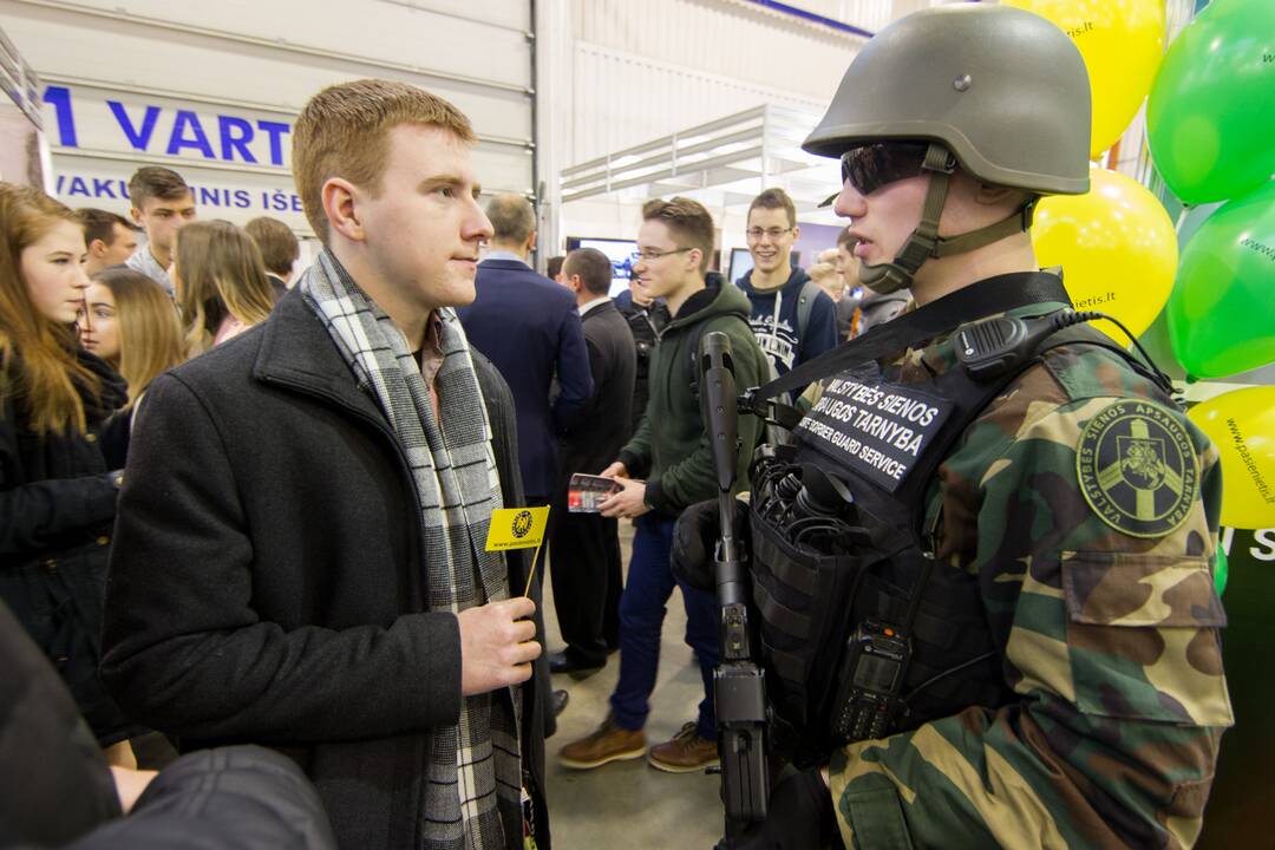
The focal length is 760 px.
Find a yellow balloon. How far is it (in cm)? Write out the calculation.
Location: (1110, 249)
Opposite edges: (1074, 195), (1153, 319)
Size in the image = sqrt((1153 - 1074)^2 + (319 - 195)^2) = 147 px
Real size ≈ 25.3 cm
Distance = focal length * real size / size in the image = 760 * 25.3 / 147 = 130.8 cm
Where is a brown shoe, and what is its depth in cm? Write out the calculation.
Location: (603, 747)
Opposite edges: (558, 758), (646, 736)
Size in the image = sqrt((646 - 558)^2 + (758 - 736)^2) = 91 px
Real size ≈ 22.3 cm
Distance = focal length * real size / size in the image = 760 * 22.3 / 91 = 186.2 cm
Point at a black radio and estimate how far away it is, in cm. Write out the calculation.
Location: (871, 682)
Opposite edges: (855, 739), (887, 623)
Size in the image = sqrt((887 - 855)^2 + (739 - 623)^2) = 120 px
Real size ≈ 13.2 cm
Distance = focal length * real size / size in the image = 760 * 13.2 / 120 = 83.6 cm
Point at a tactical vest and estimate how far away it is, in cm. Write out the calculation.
Location: (880, 556)
Opposite edges: (818, 763), (929, 380)
Size in the image = sqrt((929 - 818)^2 + (763 - 380)^2) = 399 px
Real size ≈ 44.8 cm
Distance = focal length * real size / size in the image = 760 * 44.8 / 399 = 85.3 cm
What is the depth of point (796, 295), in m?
2.52
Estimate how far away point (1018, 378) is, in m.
0.80
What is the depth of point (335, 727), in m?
0.80
